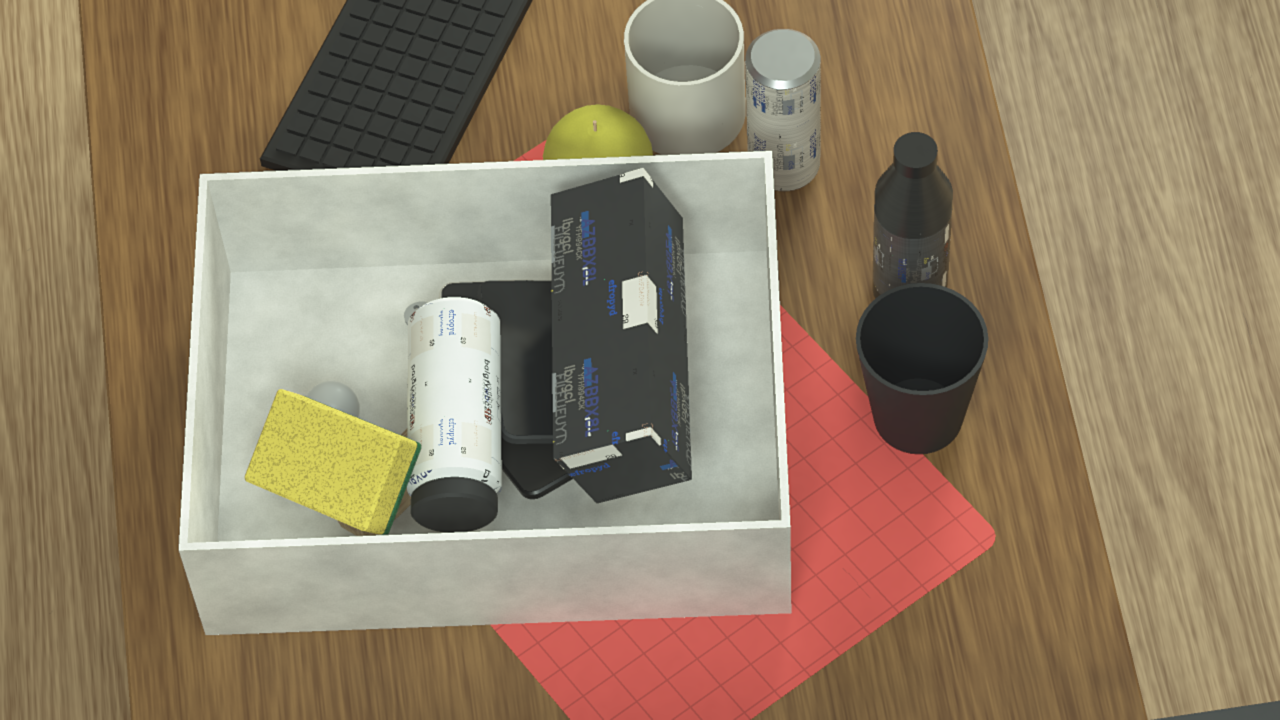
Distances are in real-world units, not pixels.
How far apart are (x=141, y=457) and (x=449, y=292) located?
0.818 feet

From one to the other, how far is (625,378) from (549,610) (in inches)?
6.89

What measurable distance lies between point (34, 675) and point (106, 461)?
0.735ft

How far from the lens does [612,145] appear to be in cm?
252.1

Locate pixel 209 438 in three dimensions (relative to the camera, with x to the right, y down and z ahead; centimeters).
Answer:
(-29.6, 5.4, 242.3)

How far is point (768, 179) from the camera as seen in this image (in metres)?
2.441

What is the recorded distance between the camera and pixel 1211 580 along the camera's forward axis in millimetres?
3131

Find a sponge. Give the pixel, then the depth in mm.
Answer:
[333, 462], 2344 mm

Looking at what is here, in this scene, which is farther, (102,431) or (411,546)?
(102,431)

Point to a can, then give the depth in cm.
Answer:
[784, 105], 248.6 cm

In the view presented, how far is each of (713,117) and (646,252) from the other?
220 millimetres

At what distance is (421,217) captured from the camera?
2505mm

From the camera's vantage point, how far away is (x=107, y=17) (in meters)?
2.693

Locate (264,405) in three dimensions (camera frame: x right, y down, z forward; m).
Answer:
(-0.266, 0.032, 2.498)

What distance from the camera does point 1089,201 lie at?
335.2cm

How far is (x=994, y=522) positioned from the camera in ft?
7.964

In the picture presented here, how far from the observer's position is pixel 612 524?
2.435 metres

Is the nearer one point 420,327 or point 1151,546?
point 420,327

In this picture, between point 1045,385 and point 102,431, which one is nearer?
point 1045,385
